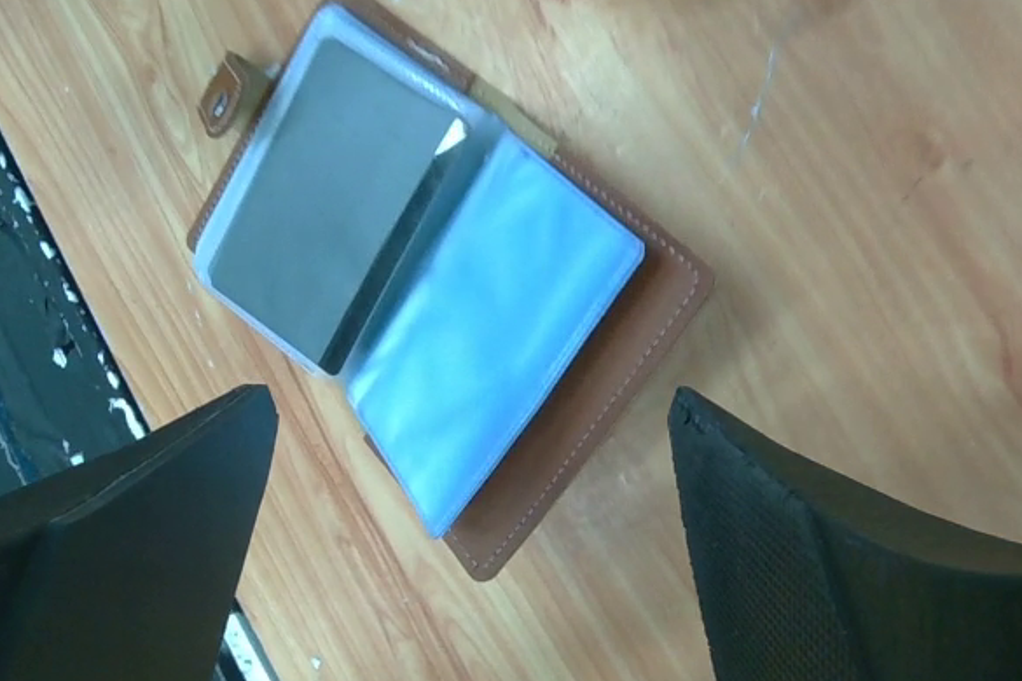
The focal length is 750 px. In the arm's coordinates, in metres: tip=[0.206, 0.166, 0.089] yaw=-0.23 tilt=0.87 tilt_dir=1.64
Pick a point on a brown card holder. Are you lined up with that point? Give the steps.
Brown card holder: pixel (661, 299)
Going straight down, the gripper lands at: (518, 378)
Error right in the image ≈ 0.033 m
Error up in the image ≈ 0.020 m
Image right, in the arm's axes = (cos(yaw), sin(yaw)) = (cos(-0.23), sin(-0.23)) = (0.974, -0.228)
Image up, in the arm's axes = (-sin(yaw), cos(yaw)) = (0.228, 0.974)
Move = error right × image right + error up × image up = 0.033 × (0.974, -0.228) + 0.020 × (0.228, 0.974) = (0.037, 0.012) m
Goal = tip + move = (0.206, 0.166) + (0.037, 0.012) = (0.243, 0.178) m
Length of the move = √(0.037² + 0.012²) = 0.039 m
Lined up (within 0.02 m)? 0.039 ≥ 0.02, so no
